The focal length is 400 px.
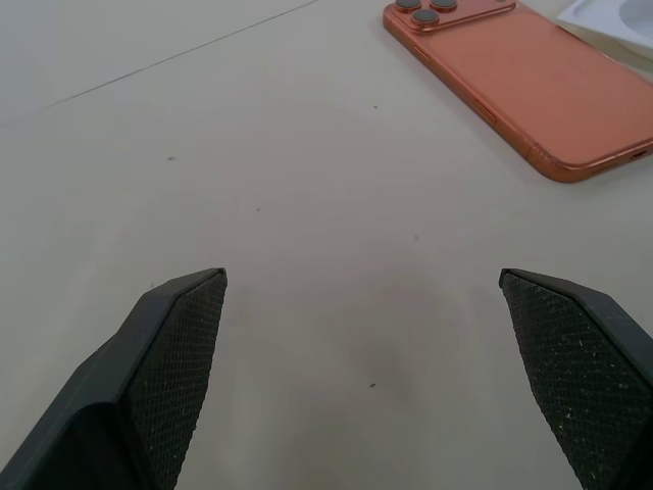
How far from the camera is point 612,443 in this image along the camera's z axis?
0.202 ft

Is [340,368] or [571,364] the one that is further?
[340,368]

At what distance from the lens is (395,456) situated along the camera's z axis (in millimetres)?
100

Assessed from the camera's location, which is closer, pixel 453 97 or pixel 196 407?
pixel 196 407

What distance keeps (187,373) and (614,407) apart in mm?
72

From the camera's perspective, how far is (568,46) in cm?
20.4

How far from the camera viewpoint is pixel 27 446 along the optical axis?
52mm

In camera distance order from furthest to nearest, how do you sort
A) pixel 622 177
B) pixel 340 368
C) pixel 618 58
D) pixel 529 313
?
1. pixel 618 58
2. pixel 622 177
3. pixel 340 368
4. pixel 529 313

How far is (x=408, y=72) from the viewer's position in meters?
0.215

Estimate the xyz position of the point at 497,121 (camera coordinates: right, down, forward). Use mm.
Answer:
(74, -55, 175)

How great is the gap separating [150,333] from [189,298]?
14 mm

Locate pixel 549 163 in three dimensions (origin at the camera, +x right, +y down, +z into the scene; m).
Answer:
(0.087, -0.033, 0.158)

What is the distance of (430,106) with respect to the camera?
196mm

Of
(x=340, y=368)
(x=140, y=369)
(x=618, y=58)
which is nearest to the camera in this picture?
(x=140, y=369)

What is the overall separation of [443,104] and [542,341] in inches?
5.65

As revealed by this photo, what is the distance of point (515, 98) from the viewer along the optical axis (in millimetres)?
181

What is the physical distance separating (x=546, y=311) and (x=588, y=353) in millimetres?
15

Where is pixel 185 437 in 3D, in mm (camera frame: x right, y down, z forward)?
(-26, 35, 72)

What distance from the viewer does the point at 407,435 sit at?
0.337ft

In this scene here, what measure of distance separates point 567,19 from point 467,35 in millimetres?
64

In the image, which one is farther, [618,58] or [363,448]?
[618,58]

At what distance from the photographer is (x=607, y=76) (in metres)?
0.188

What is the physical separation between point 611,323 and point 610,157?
0.120m
